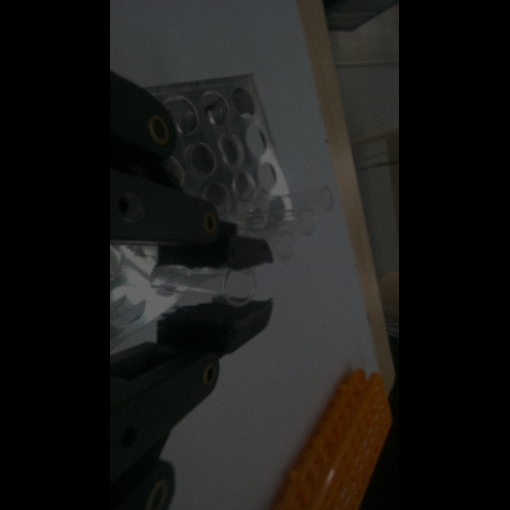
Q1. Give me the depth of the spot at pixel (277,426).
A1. 315 millimeters.

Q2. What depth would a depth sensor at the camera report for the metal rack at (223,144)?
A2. 153 millimeters.

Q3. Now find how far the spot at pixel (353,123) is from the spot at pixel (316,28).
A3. 1658 millimeters.

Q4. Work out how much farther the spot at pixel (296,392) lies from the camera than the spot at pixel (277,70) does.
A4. 54 millimeters.

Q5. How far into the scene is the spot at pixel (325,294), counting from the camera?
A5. 373 millimeters.

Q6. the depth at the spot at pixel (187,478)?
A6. 232 millimeters.

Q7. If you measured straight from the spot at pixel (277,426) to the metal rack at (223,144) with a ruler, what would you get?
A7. 321 millimeters.

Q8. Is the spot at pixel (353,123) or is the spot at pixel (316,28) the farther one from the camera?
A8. The spot at pixel (353,123).

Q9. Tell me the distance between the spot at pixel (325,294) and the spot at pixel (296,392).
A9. 137 millimeters.

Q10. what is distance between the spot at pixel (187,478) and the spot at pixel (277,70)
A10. 412 millimeters.

